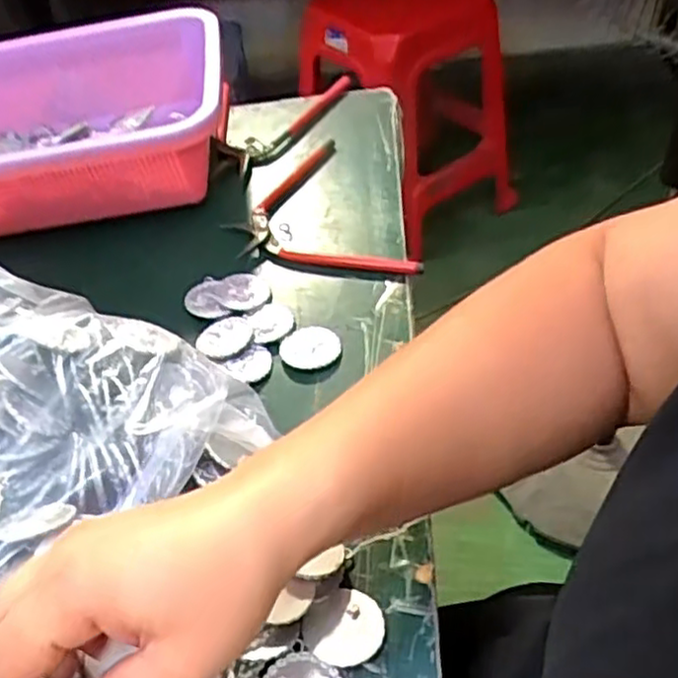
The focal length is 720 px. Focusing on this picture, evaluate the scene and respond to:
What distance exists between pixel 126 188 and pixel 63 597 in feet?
1.229

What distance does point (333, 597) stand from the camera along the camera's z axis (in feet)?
1.082

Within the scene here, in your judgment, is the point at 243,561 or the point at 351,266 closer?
the point at 243,561

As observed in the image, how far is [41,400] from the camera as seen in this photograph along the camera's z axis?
360 mm

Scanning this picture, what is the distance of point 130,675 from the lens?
0.223 meters

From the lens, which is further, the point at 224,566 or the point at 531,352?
the point at 531,352

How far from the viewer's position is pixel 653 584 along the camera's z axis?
0.203m

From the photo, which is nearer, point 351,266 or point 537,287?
point 537,287

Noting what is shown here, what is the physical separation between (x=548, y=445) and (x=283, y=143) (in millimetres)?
363

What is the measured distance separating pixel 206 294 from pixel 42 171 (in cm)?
15.5

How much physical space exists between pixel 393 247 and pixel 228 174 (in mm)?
161

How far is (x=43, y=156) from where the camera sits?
504 millimetres

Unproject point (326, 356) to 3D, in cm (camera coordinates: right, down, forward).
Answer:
(-0.8, 1.1, 43.7)

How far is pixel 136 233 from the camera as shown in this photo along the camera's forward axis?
56.0cm

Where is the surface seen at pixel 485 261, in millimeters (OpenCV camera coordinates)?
(316, -166, 1605)

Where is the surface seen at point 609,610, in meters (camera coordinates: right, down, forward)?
(0.083, 0.084, 0.218)

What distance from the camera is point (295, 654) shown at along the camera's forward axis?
309mm

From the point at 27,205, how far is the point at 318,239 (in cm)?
22.1

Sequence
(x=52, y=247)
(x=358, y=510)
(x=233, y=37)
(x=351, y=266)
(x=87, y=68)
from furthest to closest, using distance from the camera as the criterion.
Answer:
(x=233, y=37) → (x=87, y=68) → (x=52, y=247) → (x=351, y=266) → (x=358, y=510)

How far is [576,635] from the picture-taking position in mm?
226

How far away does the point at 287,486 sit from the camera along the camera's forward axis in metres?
0.250

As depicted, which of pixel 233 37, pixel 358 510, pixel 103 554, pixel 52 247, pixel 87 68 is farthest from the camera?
pixel 233 37

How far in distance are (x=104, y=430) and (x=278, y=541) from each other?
0.145 m
